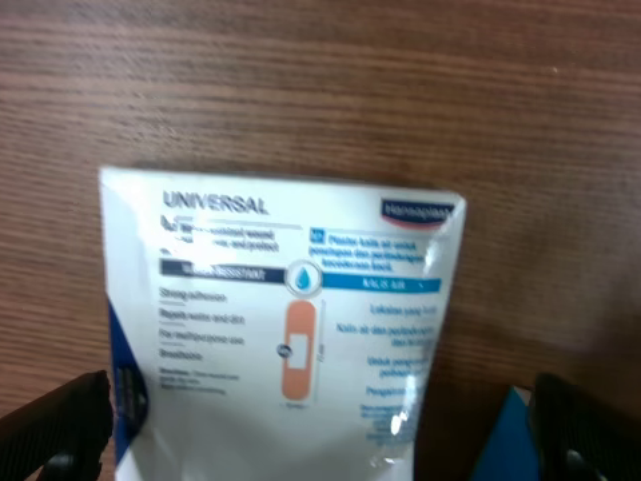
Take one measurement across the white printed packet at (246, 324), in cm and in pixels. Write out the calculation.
Physical size ≈ 7.6 cm
Edges: (111, 324), (441, 324)
Size in the image = 441 − 111 = 330 px
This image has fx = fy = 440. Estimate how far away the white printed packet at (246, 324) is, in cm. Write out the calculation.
Depth = focal length × physical size ÷ size in the image = 440 × 7.6 ÷ 330 = 10.1 cm
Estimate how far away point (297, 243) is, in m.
0.09
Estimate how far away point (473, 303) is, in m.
0.14
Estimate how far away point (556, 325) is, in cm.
14.2
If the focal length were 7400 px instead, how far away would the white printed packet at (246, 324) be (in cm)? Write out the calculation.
Depth = focal length × physical size ÷ size in the image = 7400 × 7.6 ÷ 330 = 170.4 cm
